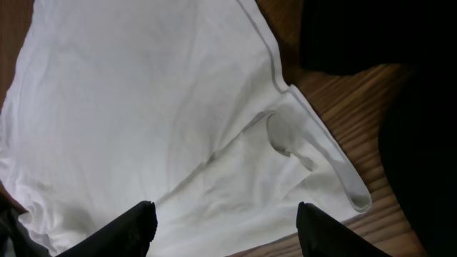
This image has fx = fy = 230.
[request] Does the direction the gripper faces take it within 1 in of the white cloth @ (156, 115)? True or false?
[reply] False
[request] What is the remaining forward travel for the fingers to reach the white cloth @ (156, 115) in inches? Use a full sentence.
[reply] Depth-wise, along the approach, the white cloth @ (156, 115) lies in front of the fingers by 5.6 in.
